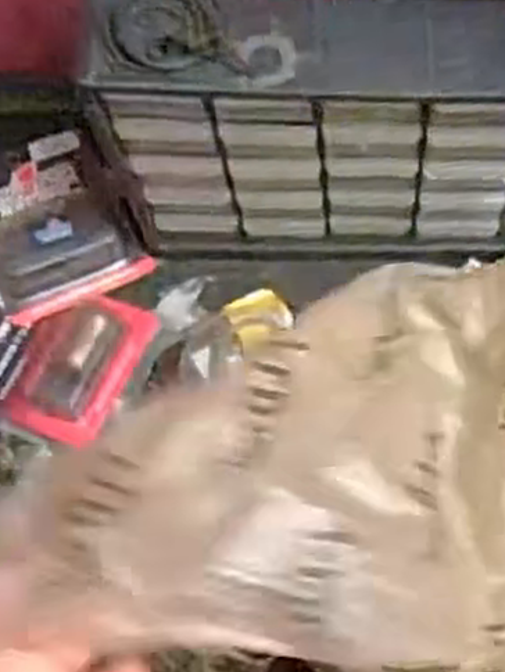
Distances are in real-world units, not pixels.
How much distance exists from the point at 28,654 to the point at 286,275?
39.5cm

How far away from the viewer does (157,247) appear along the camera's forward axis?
70.3 cm

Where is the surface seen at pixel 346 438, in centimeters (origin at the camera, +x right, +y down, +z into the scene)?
(3.5, 3.9, 40.1)

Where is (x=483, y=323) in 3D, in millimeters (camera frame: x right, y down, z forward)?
(94, -5, 429)

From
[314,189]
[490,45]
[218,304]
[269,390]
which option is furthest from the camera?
[218,304]

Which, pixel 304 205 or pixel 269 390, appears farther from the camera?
pixel 304 205

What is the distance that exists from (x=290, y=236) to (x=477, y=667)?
326 mm

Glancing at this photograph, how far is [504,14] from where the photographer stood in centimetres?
54.5

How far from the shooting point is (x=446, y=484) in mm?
419

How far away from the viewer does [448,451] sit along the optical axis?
427mm

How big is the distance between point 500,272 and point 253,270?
0.31 m

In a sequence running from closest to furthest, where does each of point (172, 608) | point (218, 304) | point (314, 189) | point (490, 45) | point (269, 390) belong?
1. point (172, 608)
2. point (269, 390)
3. point (490, 45)
4. point (314, 189)
5. point (218, 304)

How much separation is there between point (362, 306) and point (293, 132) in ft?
0.61

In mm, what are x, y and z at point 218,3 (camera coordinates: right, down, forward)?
(-16, -169, 563)

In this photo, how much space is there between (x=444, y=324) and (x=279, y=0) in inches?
8.39

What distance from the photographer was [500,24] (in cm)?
54.6

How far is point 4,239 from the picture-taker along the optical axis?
0.71 metres

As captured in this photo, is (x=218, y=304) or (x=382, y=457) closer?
(x=382, y=457)

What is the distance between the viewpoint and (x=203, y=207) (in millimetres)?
679

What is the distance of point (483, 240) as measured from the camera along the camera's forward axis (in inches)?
27.43

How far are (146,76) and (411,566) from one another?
0.29 meters

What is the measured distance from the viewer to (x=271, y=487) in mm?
373
